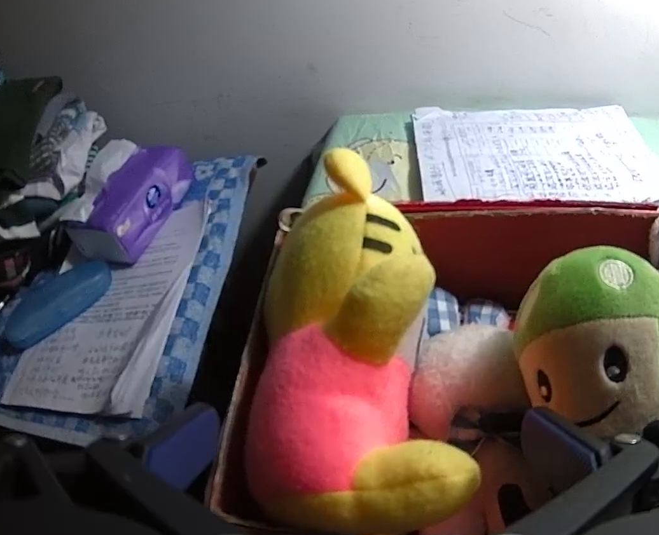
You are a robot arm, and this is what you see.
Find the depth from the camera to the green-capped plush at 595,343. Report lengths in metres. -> 0.155 metres
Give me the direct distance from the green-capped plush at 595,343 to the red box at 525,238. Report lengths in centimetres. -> 12.9 centimetres
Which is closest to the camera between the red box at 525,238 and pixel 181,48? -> the red box at 525,238
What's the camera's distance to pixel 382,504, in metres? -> 0.141 metres
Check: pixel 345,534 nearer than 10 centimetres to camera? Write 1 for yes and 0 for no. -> 0
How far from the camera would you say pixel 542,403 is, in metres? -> 0.173 metres
